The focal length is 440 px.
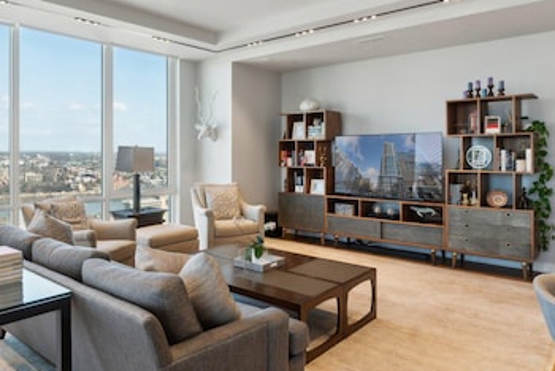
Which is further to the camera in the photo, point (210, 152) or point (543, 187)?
point (210, 152)

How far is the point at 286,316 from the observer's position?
2.29 metres

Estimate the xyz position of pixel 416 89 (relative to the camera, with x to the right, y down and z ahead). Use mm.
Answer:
(1824, -1309, 6080)

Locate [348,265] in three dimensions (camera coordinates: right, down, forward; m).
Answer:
(0.57, 0.66, 3.92)

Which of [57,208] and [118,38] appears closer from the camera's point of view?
[57,208]

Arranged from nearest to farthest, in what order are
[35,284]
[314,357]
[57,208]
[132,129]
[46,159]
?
[35,284] < [314,357] < [57,208] < [46,159] < [132,129]

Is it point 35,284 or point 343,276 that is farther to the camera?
point 343,276

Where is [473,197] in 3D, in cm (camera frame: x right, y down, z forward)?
(229, 11, 558)

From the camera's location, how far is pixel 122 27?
191 inches

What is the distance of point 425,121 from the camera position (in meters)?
6.04

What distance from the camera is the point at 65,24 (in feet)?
15.4

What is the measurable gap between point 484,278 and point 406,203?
4.04ft

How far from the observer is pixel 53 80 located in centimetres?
509

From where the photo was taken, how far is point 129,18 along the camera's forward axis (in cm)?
465

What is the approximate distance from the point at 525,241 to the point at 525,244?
1.3 inches

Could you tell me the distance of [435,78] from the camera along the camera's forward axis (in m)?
5.93

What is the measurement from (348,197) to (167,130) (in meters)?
2.85

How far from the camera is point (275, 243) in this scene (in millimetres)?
6644

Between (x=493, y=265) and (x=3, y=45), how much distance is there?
629 centimetres

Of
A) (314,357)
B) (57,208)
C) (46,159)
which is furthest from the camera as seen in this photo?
(46,159)

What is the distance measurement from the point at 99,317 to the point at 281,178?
18.5 feet

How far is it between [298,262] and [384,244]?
9.22ft

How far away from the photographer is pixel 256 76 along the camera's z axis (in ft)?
22.6
